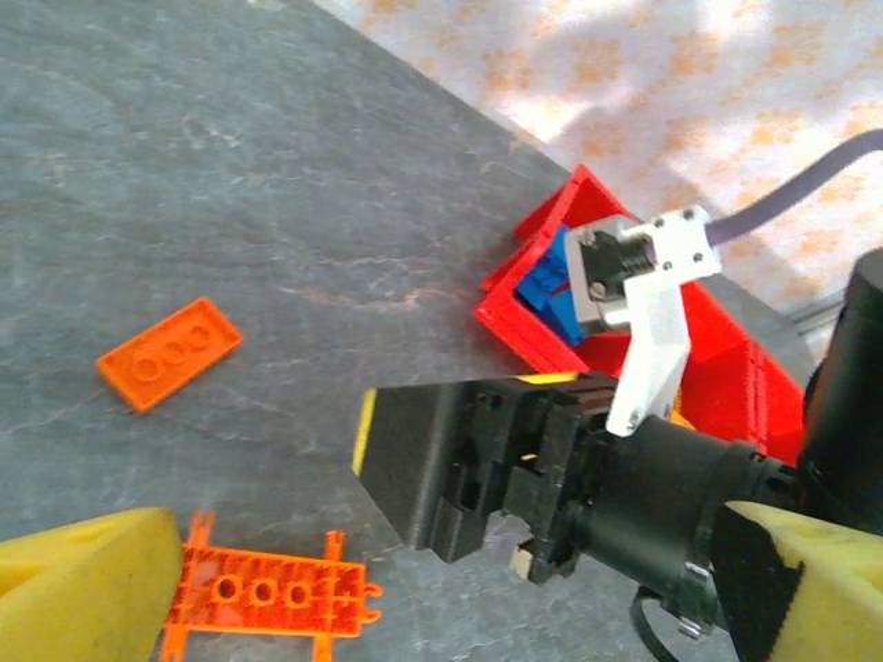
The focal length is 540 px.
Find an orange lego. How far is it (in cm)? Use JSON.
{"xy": [180, 348], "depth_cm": 27.8}
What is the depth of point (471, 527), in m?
0.18
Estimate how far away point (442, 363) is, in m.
0.39
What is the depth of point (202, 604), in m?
0.23
